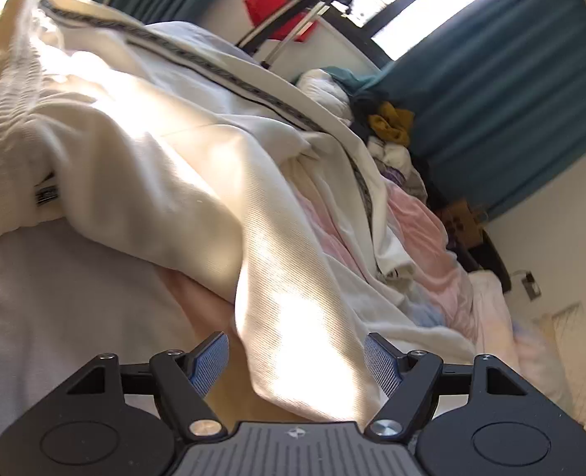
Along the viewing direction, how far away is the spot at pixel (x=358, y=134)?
1.24 m
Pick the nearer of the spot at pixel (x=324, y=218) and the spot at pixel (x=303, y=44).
The spot at pixel (x=324, y=218)
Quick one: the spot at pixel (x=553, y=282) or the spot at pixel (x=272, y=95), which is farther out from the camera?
The spot at pixel (x=553, y=282)
